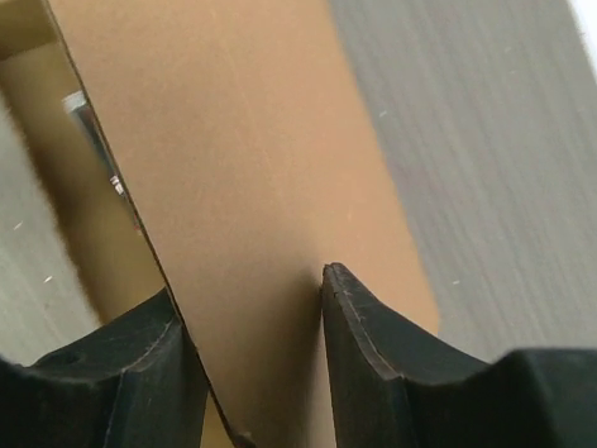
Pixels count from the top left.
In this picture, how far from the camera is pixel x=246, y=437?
0.105 meters

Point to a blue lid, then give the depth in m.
Not visible

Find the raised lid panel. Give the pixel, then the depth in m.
x=214, y=122, 0.125 meters

